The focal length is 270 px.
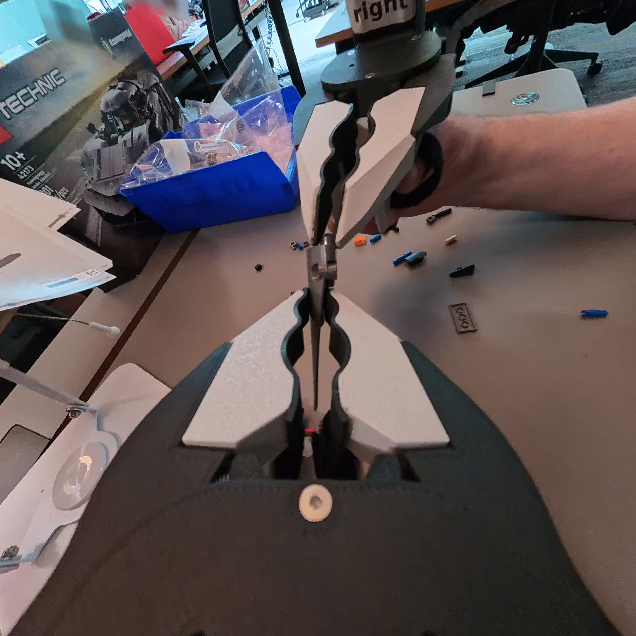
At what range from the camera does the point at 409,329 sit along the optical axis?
0.268 meters

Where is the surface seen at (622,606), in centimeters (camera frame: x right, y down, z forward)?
(16.6, 15.7, 14.5)

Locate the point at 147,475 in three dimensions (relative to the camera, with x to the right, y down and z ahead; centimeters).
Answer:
(-3.6, 3.4, 5.7)

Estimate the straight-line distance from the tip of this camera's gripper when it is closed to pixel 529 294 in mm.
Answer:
221

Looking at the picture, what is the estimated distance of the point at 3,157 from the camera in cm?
32.2

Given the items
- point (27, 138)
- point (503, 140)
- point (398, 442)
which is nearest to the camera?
point (398, 442)

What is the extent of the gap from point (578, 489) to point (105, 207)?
0.640 m

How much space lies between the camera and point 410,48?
0.158 m

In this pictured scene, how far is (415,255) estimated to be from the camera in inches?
12.06

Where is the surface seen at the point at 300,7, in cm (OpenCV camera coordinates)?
(-26.9, -480.1, 412.1)

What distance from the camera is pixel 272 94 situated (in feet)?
1.471

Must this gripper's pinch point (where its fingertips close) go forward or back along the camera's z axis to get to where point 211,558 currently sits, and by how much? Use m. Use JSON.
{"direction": "back", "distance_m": 0.109}

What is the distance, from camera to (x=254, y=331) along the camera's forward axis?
0.329ft

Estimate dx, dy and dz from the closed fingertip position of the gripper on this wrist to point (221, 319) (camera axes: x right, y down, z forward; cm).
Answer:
(-13.0, 1.8, 20.5)

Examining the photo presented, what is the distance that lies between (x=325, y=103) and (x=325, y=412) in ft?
0.775

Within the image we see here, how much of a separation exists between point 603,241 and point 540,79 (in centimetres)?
35.8

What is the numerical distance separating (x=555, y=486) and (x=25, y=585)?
1.480 ft

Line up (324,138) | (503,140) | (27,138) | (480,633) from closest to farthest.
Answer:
(480,633)
(324,138)
(503,140)
(27,138)

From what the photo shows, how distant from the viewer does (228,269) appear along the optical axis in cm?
41.1

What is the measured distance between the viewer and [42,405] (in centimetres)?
37.3

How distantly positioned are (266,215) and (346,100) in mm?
310

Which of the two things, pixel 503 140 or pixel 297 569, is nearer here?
pixel 297 569

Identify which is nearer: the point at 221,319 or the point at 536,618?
the point at 536,618

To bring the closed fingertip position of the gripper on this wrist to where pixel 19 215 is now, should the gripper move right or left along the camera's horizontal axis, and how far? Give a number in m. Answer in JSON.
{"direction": "left", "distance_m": 0.284}

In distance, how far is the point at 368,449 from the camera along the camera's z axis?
6.8 cm

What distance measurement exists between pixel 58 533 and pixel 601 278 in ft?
1.851

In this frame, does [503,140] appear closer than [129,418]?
Yes
